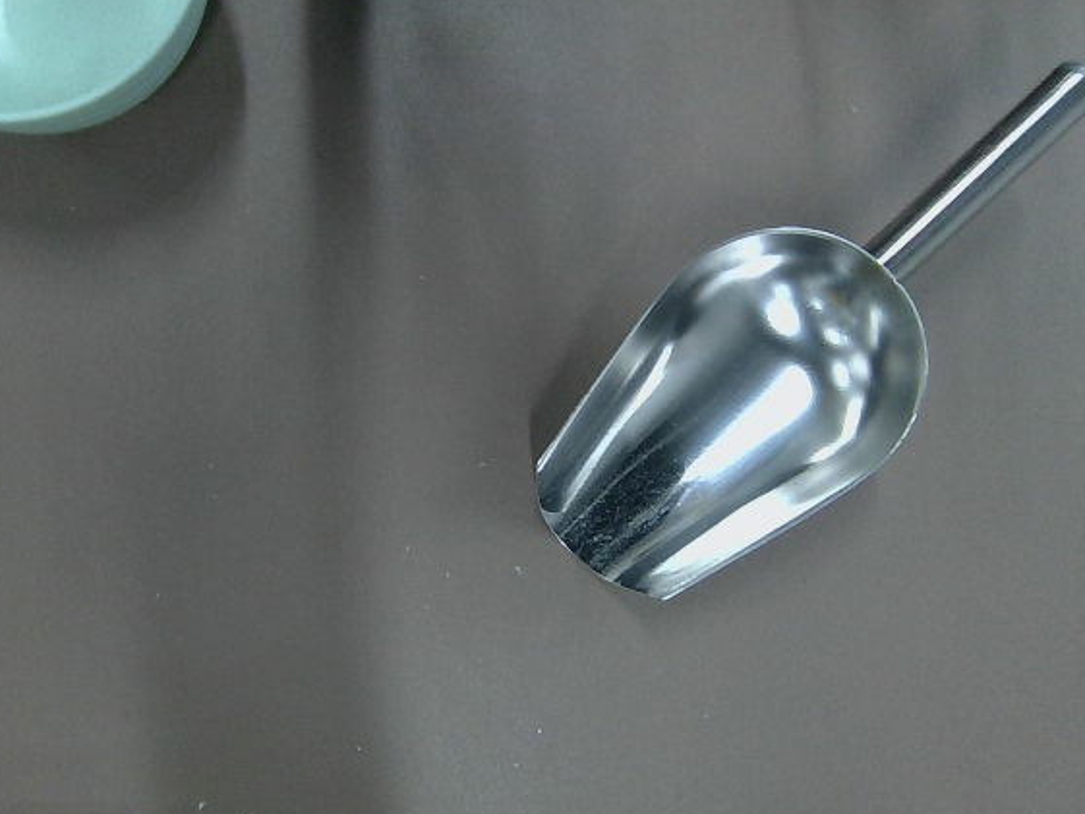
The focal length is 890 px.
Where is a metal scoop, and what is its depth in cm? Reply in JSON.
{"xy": [764, 385], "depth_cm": 33.0}
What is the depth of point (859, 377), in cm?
32.4
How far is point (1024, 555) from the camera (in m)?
0.351
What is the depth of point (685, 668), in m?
0.349
